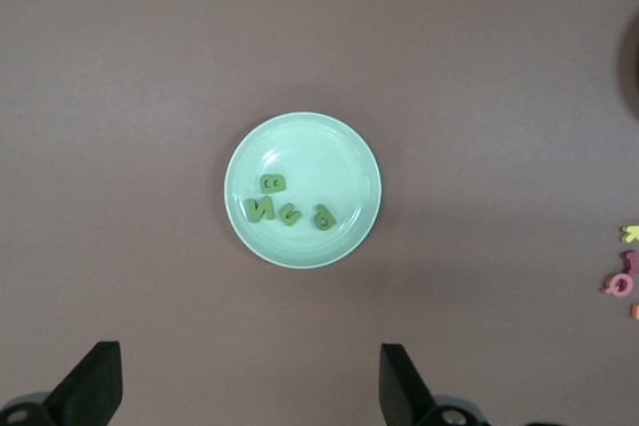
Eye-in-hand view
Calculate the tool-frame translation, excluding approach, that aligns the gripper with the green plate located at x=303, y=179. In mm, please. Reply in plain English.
To center the green plate located at x=303, y=179 on the tool axis, the gripper moves 43 millimetres right and 55 millimetres up.
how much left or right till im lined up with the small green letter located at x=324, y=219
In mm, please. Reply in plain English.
Laterally, the small green letter located at x=324, y=219 lies away from the gripper tips by 70 millimetres right.
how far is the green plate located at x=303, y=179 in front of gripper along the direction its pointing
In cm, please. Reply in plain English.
The remaining forward travel before the fingers are even with the green plate located at x=303, y=179 is 42.7 centimetres.
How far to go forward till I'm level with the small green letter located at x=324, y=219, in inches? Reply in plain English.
Only counting the approach direction, the small green letter located at x=324, y=219 is forward of the fingertip plane by 16.7 inches.
